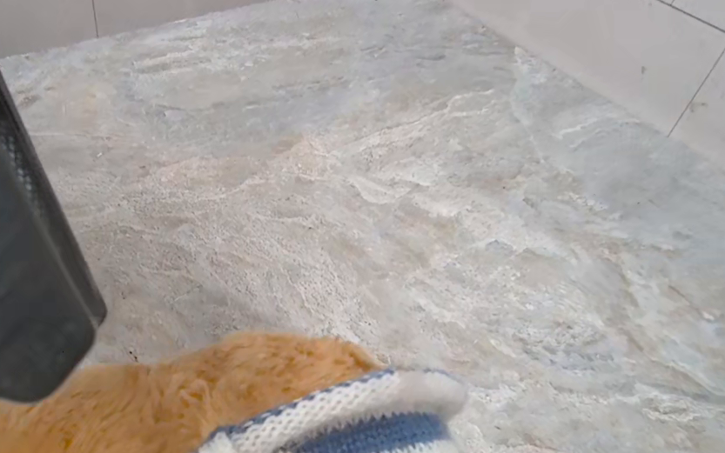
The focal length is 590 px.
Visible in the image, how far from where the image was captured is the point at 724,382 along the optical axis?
0.400 metres

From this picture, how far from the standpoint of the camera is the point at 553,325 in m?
0.407

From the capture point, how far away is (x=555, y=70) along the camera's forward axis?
688 mm

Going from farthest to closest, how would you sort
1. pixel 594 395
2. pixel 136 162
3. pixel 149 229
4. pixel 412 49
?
pixel 412 49
pixel 136 162
pixel 149 229
pixel 594 395

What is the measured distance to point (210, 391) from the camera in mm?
161

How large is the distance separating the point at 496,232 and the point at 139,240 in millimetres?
260

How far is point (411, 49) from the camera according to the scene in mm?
672

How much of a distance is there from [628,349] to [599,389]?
4.4cm

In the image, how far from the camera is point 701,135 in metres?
0.638

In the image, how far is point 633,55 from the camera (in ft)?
2.203

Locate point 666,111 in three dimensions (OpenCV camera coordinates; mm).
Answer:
(276, -89, 658)

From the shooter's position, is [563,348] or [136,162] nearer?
[563,348]

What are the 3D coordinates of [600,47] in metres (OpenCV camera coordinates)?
(0.224, -0.153, 0.693)

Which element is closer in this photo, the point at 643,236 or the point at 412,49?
the point at 643,236

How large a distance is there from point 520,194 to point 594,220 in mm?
56

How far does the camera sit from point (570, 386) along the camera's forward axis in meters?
0.370

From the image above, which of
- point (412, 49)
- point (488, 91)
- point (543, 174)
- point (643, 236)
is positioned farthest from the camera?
point (412, 49)

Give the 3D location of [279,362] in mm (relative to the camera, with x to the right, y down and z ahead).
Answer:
(-26, 39, 177)

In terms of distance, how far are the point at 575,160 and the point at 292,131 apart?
24.2 cm

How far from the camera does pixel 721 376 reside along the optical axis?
1.324 ft

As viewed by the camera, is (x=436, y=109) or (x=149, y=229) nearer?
(x=149, y=229)

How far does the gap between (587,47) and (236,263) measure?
0.469m

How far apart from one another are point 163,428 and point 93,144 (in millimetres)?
364
